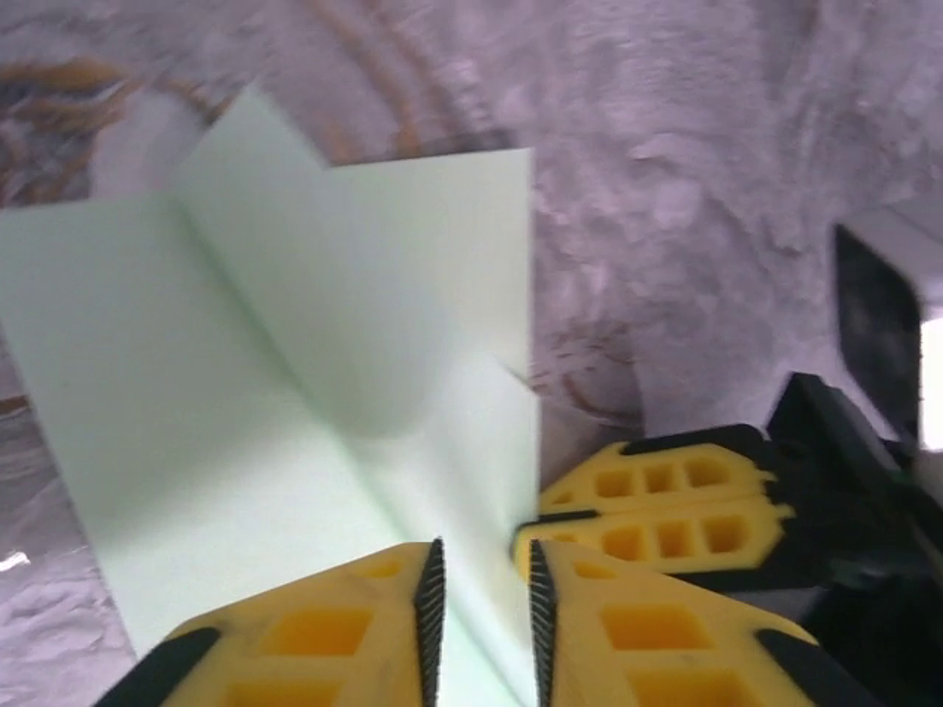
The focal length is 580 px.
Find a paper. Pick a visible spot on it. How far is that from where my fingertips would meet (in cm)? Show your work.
Where the fingertips would meet: pixel (486, 571), depth ≈ 9.3 cm
Paper: pixel (240, 449), depth ≈ 10.4 cm
Ahead = object depth - fingertip depth = 10.4 - 9.3 = 1.1 cm
Right of the fingertips ≈ -4.4 cm
Down from the fingertips ≈ -1.8 cm
Distance = sqrt(ahead^2 + right^2 + down^2) = sqrt(1.1^2 + (-4.4)^2 + (-1.8)^2) = 4.9 cm
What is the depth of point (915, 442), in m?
0.120
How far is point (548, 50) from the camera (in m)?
0.123
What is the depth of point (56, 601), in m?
0.092
